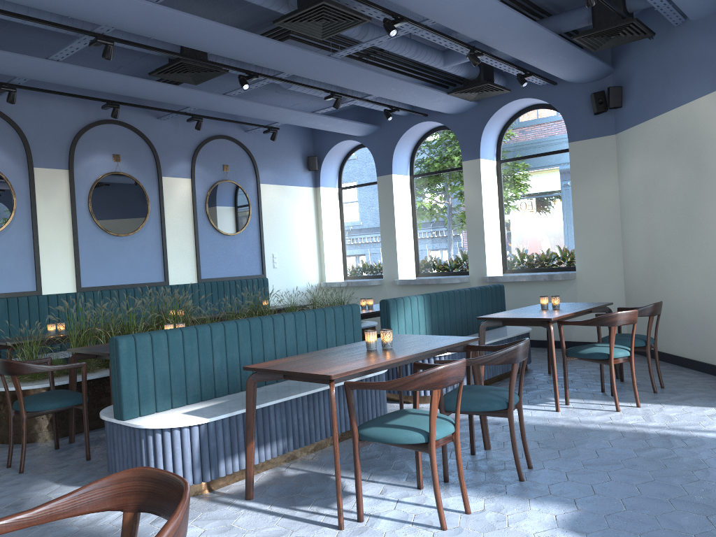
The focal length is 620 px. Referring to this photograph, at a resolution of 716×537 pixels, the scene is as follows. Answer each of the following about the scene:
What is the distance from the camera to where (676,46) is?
20.6 feet

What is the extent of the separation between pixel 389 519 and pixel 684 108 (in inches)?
207

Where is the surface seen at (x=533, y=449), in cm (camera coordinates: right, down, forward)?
(116, 119, 409)

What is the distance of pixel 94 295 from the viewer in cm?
784

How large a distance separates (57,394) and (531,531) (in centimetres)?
340

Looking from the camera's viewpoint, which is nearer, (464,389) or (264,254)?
(464,389)

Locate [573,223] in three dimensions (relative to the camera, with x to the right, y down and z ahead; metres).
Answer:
(2.96, -0.62, 8.54)

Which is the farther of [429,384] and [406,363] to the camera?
[406,363]

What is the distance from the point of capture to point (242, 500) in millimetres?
3509

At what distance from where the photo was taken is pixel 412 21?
5.66 m

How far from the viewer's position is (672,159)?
647 cm

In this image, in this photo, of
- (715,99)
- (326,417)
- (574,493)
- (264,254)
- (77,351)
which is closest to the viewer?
(574,493)

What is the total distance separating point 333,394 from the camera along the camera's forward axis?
3070 mm

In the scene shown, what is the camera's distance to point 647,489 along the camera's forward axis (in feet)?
10.9

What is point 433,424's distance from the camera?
117 inches

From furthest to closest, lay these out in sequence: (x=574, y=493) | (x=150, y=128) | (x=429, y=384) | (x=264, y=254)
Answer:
(x=264, y=254) → (x=150, y=128) → (x=574, y=493) → (x=429, y=384)

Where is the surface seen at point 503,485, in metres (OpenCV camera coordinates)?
(0.82, 1.22, 3.48)

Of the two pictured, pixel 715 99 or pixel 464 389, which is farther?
pixel 715 99

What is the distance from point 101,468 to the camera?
426 centimetres

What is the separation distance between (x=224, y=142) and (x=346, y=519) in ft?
24.4

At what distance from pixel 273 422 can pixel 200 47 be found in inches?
143

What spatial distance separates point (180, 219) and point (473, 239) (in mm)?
4239

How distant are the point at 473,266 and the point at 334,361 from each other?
5872mm
